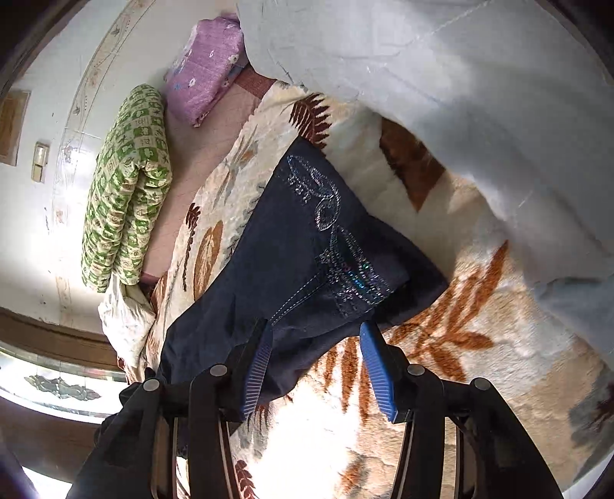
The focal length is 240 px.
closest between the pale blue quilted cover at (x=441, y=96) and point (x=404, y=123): pale blue quilted cover at (x=441, y=96)
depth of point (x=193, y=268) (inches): 17.7
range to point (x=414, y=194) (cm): 15.6
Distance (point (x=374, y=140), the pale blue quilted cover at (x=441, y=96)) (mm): 132
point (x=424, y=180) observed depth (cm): 15.2
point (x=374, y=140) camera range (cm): 19.4
